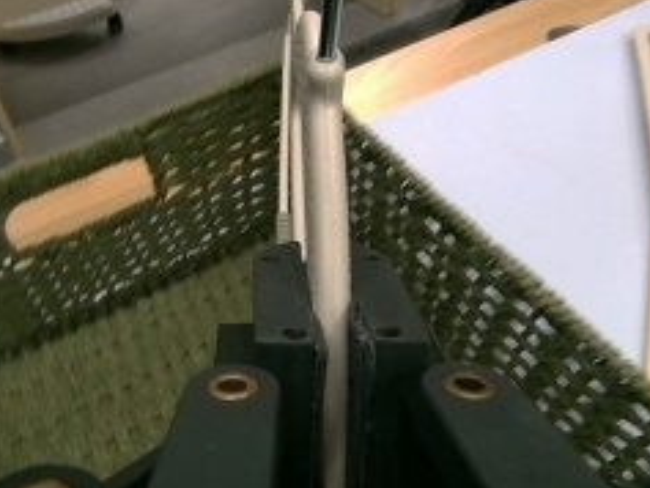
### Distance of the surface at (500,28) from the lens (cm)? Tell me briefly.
Maybe 62.3 cm.

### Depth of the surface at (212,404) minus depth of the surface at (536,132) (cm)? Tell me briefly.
I'd say -41.1 cm.

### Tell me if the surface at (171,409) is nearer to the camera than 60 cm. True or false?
True.

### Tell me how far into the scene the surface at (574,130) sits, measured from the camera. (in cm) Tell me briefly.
47.9 cm or so.

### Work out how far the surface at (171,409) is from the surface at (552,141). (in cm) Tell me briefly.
Best guess: 34.2 cm.

